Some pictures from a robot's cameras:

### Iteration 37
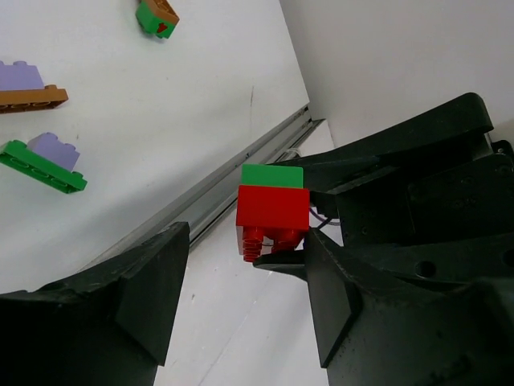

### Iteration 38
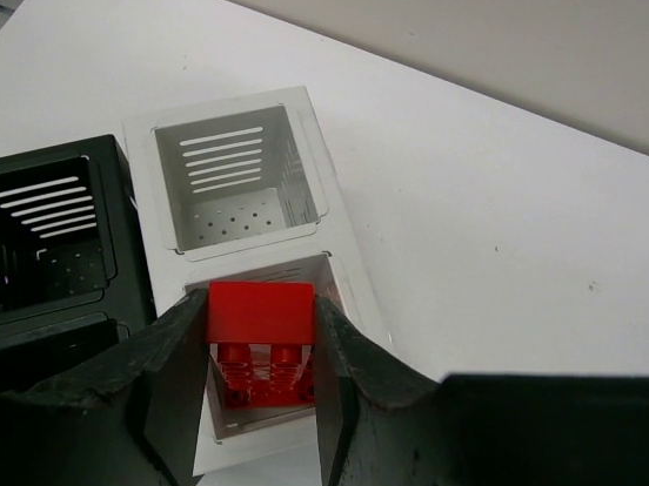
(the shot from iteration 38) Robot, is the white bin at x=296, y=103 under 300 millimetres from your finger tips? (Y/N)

Y

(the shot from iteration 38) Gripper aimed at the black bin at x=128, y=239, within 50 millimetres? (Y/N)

N

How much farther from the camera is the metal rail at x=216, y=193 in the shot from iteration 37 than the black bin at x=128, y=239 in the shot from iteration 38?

232 millimetres

